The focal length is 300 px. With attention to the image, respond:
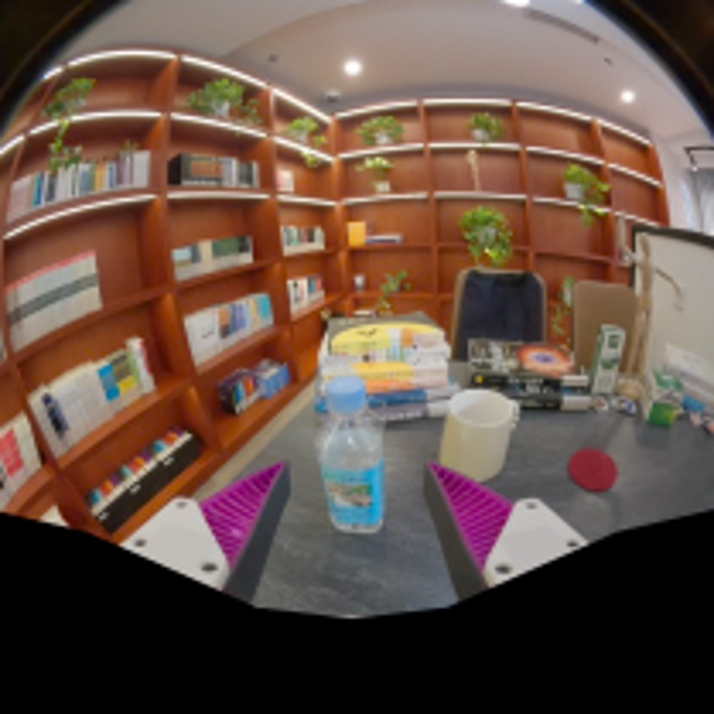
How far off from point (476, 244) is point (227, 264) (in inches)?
69.08

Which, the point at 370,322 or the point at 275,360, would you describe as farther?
the point at 275,360

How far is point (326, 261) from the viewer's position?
2.700 meters

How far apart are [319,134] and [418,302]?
180.1 cm

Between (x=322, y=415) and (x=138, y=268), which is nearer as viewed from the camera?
(x=322, y=415)

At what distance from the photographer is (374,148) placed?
2005 mm

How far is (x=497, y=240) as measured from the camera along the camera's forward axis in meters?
1.956

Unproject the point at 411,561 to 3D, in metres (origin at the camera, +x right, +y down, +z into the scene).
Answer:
(0.053, 0.198, 0.233)

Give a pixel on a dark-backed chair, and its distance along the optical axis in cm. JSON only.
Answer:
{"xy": [497, 305], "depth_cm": 100.5}

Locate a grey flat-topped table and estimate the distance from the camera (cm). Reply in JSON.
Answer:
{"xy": [397, 531], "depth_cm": 27.2}

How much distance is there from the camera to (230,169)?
4.451 ft

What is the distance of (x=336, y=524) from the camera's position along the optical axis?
0.875 ft

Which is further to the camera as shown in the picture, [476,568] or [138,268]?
[138,268]

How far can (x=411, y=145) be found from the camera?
1892mm

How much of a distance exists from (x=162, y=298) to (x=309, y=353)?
60.70 inches

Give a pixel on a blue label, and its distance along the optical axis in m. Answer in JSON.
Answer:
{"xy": [353, 466], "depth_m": 0.220}

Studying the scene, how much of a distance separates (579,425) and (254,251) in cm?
195.9

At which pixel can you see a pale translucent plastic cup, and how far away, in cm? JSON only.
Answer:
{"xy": [479, 435], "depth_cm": 29.4}

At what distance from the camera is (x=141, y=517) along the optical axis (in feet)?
3.000

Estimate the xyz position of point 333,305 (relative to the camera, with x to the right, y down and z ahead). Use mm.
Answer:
(-232, -495, 2856)

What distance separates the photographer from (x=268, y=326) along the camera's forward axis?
1930 mm
